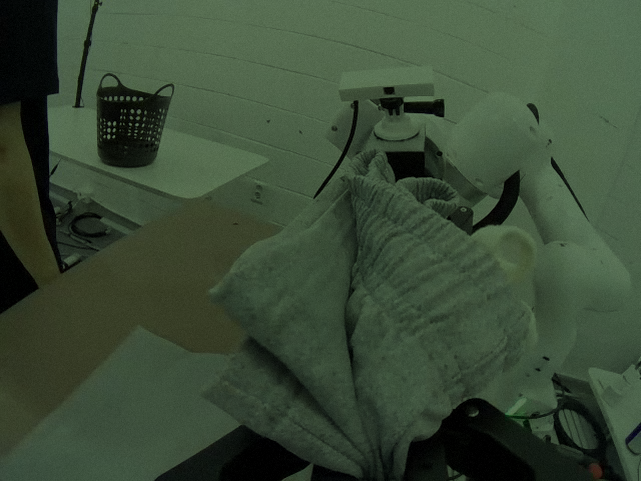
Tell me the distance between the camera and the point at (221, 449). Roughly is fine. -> 3in.
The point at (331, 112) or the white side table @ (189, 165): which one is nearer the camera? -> The white side table @ (189, 165).
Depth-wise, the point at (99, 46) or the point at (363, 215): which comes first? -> The point at (363, 215).
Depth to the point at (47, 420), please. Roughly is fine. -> 11in.
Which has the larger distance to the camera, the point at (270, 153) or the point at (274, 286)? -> The point at (270, 153).
